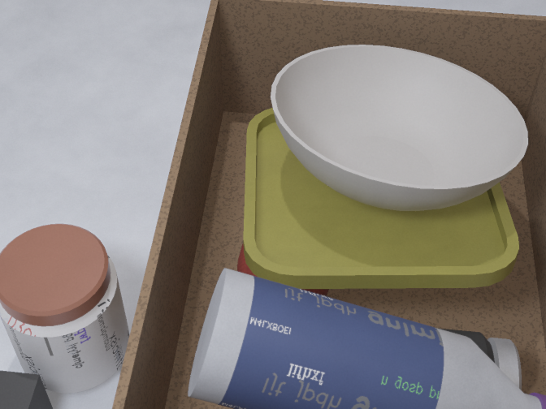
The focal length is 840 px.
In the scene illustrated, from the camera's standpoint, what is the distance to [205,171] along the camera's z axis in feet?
2.076

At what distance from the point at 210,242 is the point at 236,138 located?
11.0 cm

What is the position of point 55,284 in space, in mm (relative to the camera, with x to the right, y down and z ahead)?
(-126, 47, 488)

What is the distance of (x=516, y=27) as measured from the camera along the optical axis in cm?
62.2

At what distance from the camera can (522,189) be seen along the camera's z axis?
2.179 ft

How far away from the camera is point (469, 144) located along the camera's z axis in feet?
1.931

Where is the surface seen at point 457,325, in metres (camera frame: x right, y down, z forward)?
(0.128, 0.084, 0.581)

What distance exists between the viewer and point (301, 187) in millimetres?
575

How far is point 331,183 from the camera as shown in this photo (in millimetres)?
514

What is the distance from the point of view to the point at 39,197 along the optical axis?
65.5 centimetres

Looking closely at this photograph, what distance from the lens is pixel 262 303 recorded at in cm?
41.1

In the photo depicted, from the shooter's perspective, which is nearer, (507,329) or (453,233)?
(453,233)

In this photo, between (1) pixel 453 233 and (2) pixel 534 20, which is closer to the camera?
(1) pixel 453 233

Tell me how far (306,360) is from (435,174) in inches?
8.69

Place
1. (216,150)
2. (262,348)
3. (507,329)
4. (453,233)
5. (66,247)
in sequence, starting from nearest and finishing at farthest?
(262,348) < (66,247) < (453,233) < (507,329) < (216,150)

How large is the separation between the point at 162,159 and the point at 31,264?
207 mm

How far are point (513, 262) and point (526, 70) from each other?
0.205 metres

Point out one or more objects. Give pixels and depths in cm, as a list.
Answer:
- bowl (396, 126): 61.5 cm
- jar (62, 307): 47.8 cm
